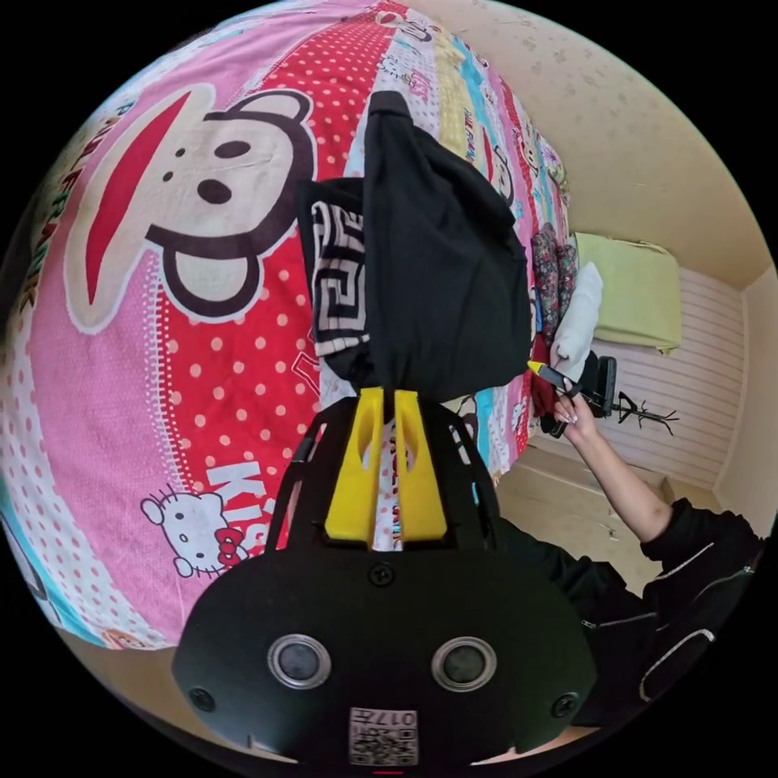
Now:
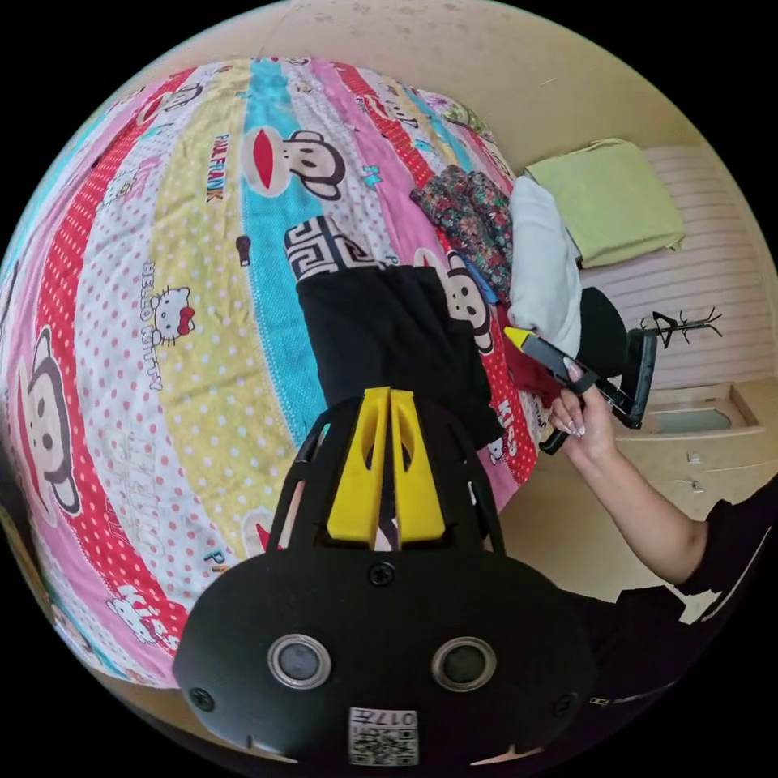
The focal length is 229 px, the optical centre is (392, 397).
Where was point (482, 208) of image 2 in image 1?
[563, 271]
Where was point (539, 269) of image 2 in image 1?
[581, 328]
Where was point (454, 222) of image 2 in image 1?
[547, 271]
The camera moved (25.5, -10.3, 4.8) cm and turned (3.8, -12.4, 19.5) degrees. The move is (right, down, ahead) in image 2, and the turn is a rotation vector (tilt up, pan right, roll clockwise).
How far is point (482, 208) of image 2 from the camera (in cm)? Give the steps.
Match in image 1: (563, 271)
Lens distortion: too large to triangulate
Depth by eye: about 37.9 cm
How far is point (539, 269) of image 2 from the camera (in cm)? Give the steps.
Match in image 1: (581, 328)
Lens distortion: too large to triangulate
Depth by eye: about 35.4 cm
